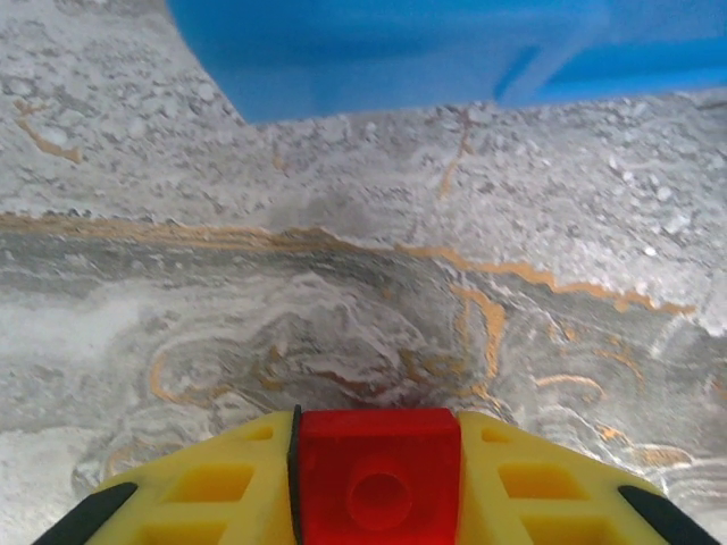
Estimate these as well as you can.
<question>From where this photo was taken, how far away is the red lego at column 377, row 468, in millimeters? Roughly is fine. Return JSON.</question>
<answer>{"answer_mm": 75}</answer>
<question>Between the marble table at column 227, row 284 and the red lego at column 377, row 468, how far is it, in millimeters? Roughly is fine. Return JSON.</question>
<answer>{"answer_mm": 49}</answer>
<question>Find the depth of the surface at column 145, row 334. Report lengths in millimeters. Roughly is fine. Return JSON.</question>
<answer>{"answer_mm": 95}</answer>
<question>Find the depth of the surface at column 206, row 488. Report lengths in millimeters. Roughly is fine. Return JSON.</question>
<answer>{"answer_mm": 71}</answer>
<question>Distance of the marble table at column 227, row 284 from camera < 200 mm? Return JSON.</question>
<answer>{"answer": true}</answer>
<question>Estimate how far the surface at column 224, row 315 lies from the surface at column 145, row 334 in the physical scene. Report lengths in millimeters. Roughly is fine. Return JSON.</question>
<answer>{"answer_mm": 17}</answer>
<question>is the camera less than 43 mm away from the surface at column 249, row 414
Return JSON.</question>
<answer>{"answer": false}</answer>
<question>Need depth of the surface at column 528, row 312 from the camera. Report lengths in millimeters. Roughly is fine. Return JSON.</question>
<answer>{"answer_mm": 101}</answer>
